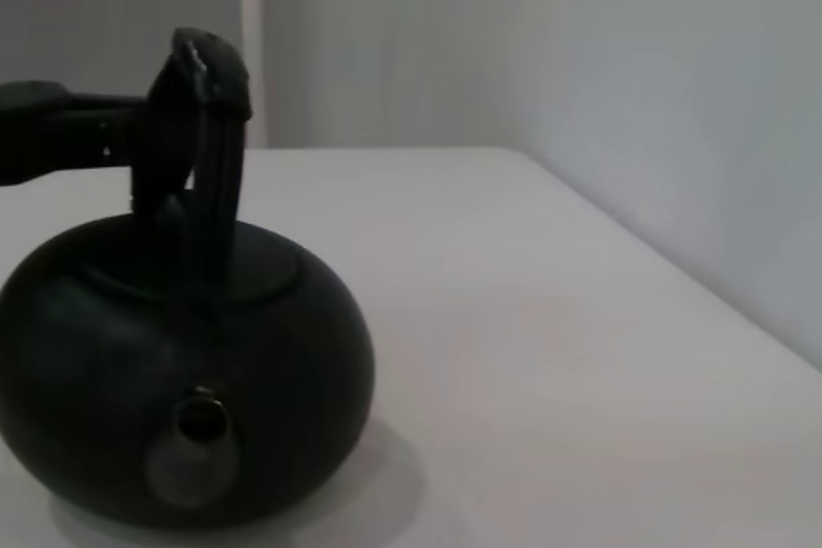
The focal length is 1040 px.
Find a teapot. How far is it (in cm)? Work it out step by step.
Location: (176, 381)
Endpoints: (101, 97), (222, 527)
Apparent span = sqrt((222 - 101)^2 + (527 - 97)^2) = 447 px
True span: about 14.6 cm
Depth = focal length * true span / apparent span = 1040 * 14.6 / 447 = 34.0 cm
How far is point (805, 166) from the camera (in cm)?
52.2
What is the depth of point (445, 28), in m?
0.87
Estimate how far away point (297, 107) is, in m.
1.31
